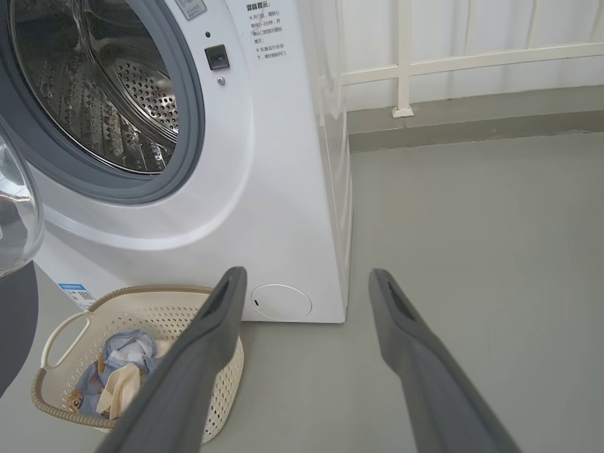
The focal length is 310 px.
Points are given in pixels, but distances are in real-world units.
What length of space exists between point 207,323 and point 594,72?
1.47 m

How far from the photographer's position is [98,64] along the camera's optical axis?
56.0 centimetres

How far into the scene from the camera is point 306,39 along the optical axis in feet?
0.95

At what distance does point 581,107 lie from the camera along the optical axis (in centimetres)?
92.5

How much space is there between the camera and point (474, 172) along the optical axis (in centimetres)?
88.6

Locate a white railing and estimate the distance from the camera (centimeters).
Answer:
(399, 56), 100.3 centimeters

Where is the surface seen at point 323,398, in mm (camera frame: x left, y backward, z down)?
(-32, -477, 263)

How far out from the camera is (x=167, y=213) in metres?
0.47

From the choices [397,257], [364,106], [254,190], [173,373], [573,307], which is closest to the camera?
[173,373]

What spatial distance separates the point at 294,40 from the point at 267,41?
1.00 inches

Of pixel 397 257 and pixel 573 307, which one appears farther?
pixel 397 257

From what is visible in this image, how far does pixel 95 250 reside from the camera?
0.52 m

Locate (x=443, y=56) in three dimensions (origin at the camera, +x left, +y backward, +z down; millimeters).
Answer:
(-461, -1016, -557)

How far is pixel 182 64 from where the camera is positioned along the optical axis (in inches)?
12.69

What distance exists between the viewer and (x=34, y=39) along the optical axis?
42.9cm

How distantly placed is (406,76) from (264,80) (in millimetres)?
892

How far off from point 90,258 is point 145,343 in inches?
7.07
